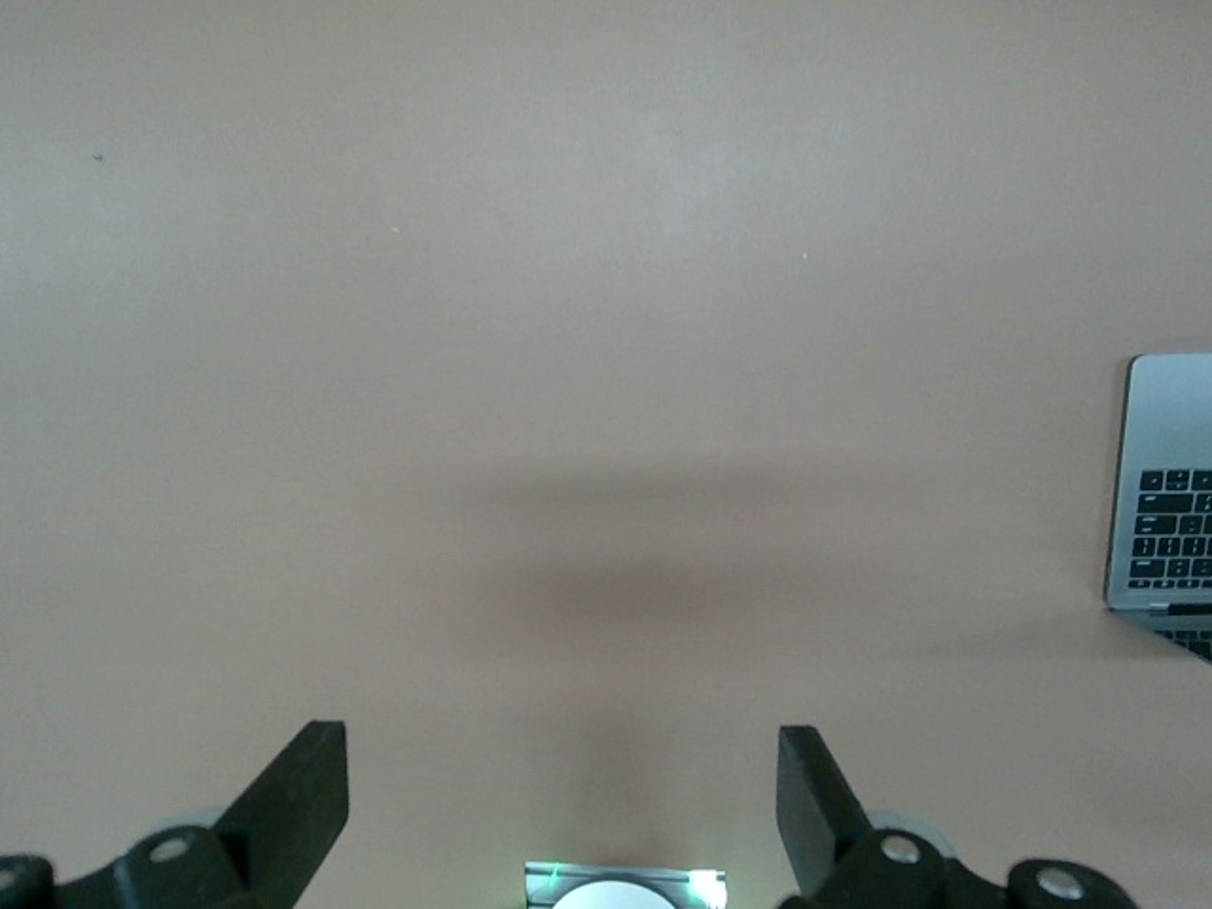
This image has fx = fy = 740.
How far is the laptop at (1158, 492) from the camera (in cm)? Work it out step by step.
Actual size ≈ 23.1 cm
Opposite edges: (1158, 355), (1158, 633)
Size in pixels = 633 − 355 = 278 px
Depth = focal length × actual size ÷ size in pixels = 740 × 23.1 ÷ 278 = 61.5 cm
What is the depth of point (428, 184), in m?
0.58
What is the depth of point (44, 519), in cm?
68.0
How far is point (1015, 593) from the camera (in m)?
0.61
